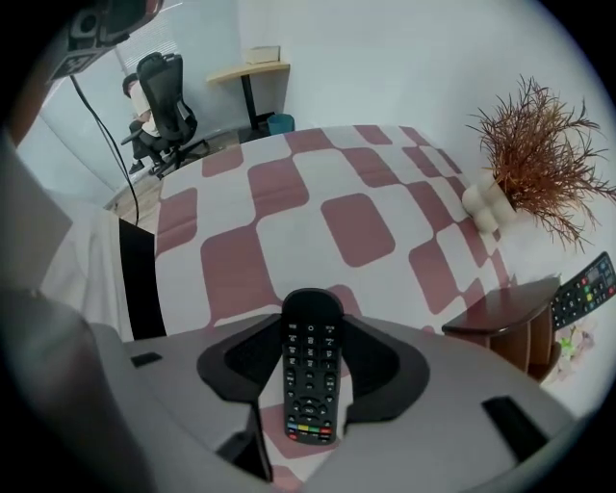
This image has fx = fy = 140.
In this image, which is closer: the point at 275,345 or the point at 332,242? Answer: The point at 275,345
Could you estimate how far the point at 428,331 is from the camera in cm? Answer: About 12.6 cm
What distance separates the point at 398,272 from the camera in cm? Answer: About 14.7 cm
